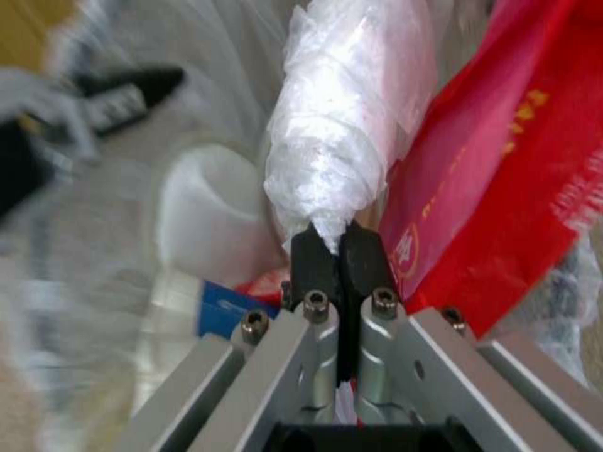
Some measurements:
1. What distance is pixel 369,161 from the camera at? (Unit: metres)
approx. 0.123 metres
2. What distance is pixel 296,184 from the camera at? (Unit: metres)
approx. 0.127 metres
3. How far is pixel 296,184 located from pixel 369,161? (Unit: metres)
approx. 0.031 metres
